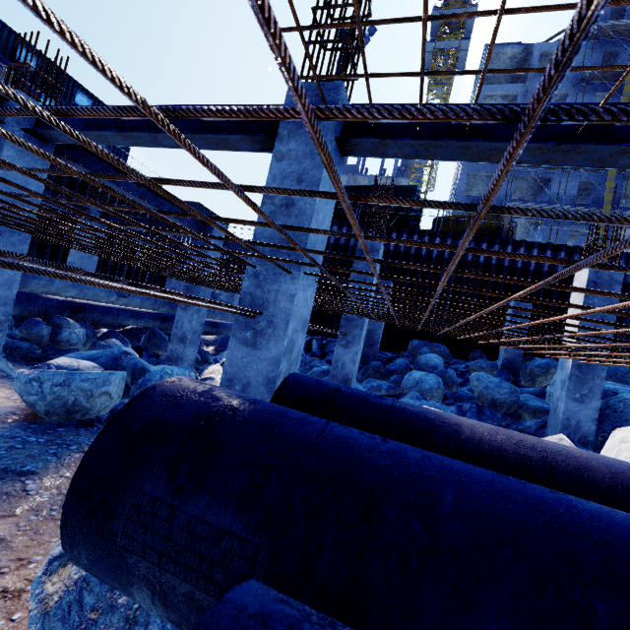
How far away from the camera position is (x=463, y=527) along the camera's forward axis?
2.41ft

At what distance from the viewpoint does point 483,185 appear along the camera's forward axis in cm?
3228

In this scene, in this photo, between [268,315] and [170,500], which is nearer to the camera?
[170,500]

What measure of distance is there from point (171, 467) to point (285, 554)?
0.39 metres

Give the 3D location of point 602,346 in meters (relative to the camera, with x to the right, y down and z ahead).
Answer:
(3.11, 0.33, 3.40)

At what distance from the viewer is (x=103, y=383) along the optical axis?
4.33 m

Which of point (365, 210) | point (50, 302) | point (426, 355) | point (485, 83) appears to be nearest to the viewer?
point (50, 302)

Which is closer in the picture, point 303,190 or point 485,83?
point 303,190

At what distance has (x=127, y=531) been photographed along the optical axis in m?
0.84

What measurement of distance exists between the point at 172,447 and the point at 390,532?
629 millimetres

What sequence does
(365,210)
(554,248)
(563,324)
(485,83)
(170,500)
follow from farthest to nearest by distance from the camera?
(485,83), (365,210), (554,248), (563,324), (170,500)

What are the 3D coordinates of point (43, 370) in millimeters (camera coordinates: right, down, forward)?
(-3429, 703, 3982)

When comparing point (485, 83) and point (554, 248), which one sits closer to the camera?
point (554, 248)

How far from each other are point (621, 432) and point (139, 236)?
5.72 m

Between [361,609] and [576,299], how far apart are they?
850 centimetres

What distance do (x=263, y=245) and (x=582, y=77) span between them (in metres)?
39.6

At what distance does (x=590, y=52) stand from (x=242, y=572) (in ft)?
143

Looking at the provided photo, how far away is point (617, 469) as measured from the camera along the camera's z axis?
141cm

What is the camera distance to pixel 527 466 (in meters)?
1.41

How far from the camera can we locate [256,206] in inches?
56.3

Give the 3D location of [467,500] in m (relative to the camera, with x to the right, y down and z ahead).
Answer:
(0.38, 0.47, 0.79)

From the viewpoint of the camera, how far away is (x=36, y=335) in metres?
7.68

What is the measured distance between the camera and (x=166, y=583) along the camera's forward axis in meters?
0.79
